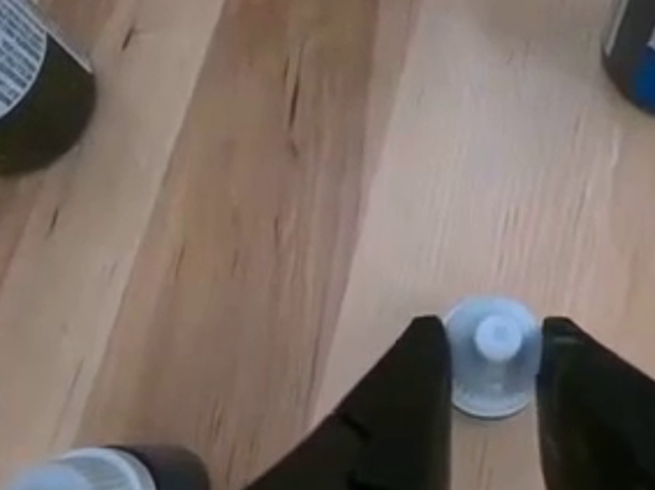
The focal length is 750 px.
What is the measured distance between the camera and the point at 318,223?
0.506 ft

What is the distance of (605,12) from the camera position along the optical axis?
155mm

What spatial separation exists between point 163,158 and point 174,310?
1.31 inches

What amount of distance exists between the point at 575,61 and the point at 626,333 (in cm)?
5.9

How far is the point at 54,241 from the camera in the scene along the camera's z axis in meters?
0.164

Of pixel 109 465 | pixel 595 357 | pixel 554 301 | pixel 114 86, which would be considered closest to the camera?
pixel 595 357

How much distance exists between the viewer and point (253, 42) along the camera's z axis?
0.168m

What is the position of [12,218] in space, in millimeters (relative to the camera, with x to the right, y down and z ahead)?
(-65, -6, 168)

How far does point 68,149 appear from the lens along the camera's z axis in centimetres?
16.9

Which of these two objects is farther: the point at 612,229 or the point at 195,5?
the point at 195,5

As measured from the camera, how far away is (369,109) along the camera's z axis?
15.9cm

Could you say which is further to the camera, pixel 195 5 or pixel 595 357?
pixel 195 5

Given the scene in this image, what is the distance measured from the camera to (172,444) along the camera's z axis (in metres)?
0.147

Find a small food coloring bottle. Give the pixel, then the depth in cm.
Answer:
[489, 357], 9.5 cm

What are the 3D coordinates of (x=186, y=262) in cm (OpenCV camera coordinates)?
(-2.8, 0.3, 15.7)

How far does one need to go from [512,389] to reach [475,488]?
0.043 meters

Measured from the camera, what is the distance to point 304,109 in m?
0.162

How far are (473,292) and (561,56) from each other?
5.5cm
